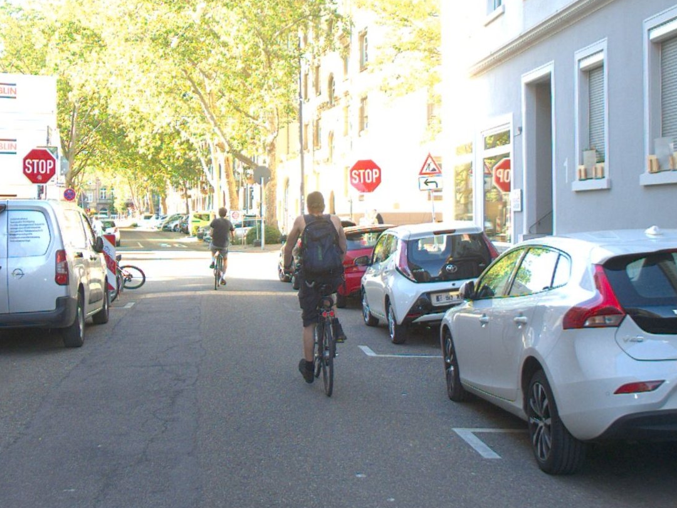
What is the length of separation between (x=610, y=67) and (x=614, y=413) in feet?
33.3

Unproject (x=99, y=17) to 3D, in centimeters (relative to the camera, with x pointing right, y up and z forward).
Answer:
(-1163, 1096, 4826)

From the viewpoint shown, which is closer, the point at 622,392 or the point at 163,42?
the point at 622,392

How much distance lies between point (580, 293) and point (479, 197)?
1633 centimetres

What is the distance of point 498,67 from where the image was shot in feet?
69.3

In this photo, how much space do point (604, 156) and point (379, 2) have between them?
14.5m

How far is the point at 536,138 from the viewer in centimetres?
1939

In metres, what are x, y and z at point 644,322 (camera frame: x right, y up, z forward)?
(1.69, -0.36, 5.81)

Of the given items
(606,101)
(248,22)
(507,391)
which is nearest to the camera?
(507,391)

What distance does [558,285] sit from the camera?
253 inches

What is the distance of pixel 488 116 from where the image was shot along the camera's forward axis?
22.0 metres

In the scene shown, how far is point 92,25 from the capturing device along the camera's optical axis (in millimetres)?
52224

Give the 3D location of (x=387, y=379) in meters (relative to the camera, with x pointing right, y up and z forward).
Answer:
(0.47, -1.18, 10.07)

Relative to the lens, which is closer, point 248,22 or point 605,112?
point 605,112

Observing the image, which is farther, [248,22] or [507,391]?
[248,22]

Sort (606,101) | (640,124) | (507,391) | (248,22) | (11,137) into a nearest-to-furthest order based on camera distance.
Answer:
(507,391)
(640,124)
(606,101)
(248,22)
(11,137)

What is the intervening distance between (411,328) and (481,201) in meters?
9.80

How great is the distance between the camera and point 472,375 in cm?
852

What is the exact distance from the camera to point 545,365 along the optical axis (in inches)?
273

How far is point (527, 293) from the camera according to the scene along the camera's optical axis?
7.31 metres

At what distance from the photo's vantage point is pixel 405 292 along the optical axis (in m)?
13.1

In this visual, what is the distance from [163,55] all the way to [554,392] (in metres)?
43.0

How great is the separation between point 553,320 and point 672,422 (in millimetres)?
950
